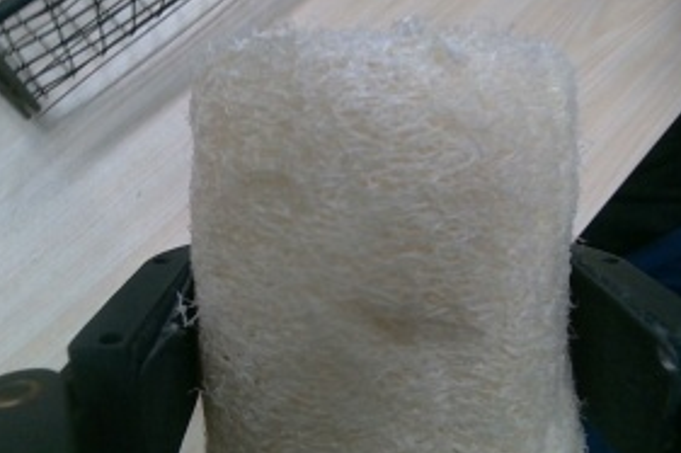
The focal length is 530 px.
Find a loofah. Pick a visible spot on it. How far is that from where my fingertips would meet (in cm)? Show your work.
Where the fingertips would meet: at (374, 279), depth: about 11.4 cm
Loofah: at (384, 178), depth: about 6.5 cm
Forward = object depth - fingertip depth = 6.5 - 11.4 = -4.9 cm
Right of the fingertips: about -0.3 cm
Down from the fingertips: about -1.6 cm
Straight-line distance = sqrt(forward^2 + right^2 + down^2) = sqrt((-4.9)^2 + (-0.3)^2 + (-1.6)^2) = 5.2 cm
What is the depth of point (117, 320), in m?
0.071
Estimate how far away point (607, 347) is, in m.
0.079
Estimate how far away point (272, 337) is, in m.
0.072
